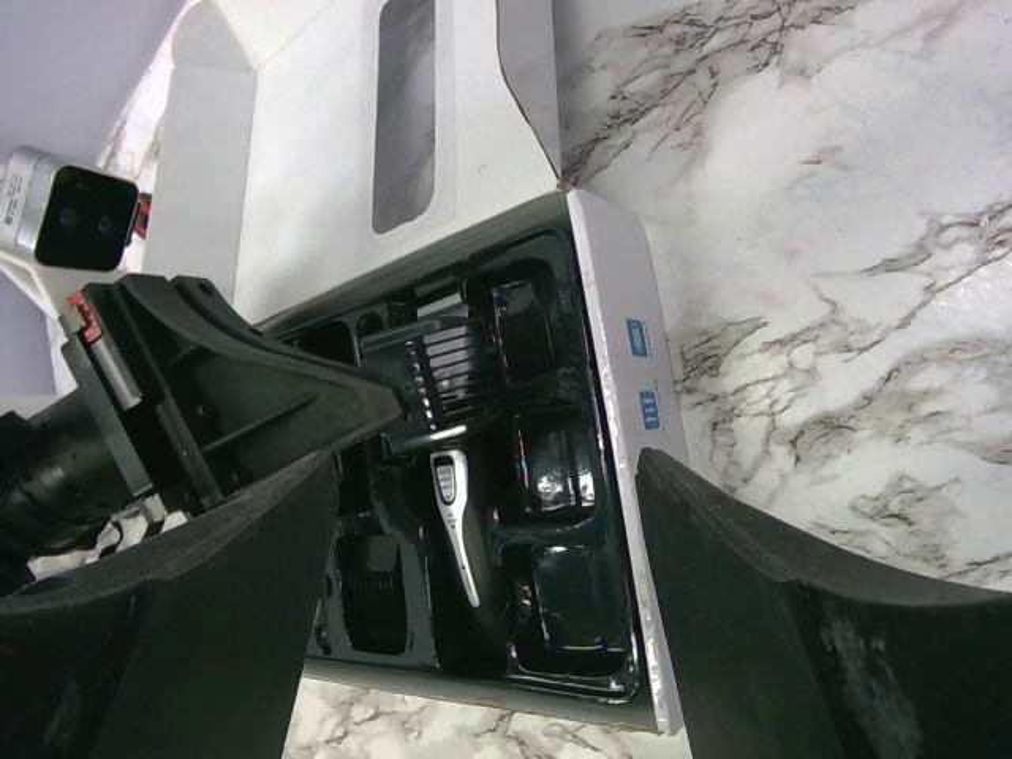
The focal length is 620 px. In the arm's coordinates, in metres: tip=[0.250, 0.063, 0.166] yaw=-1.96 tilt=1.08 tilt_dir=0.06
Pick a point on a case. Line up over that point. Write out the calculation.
Case: at (611, 394)
Going straight down, the gripper lands at: (716, 439)
Gap right in the picture ≈ -0.017 m
Gap up in the picture ≈ 0.019 m
Picture right, in the arm's axes = (cos(yaw), sin(yaw)) = (cos(-1.96), sin(-1.96)) = (-0.379, -0.925)
Picture up, in the arm's axes = (-sin(yaw), cos(yaw)) = (0.925, -0.379)
Move = gap right × picture right + gap up × picture up = -0.017 × (-0.379, -0.925) + 0.019 × (0.925, -0.379) = (0.024, 0.009) m
Goal = tip + move = (0.250, 0.063) + (0.024, 0.009) = (0.274, 0.072) m
Distance to move = √(0.024² + 0.009²) = 0.026 m
Lined up before moving (within 0.02 m)? 0.026 ≥ 0.02, so no
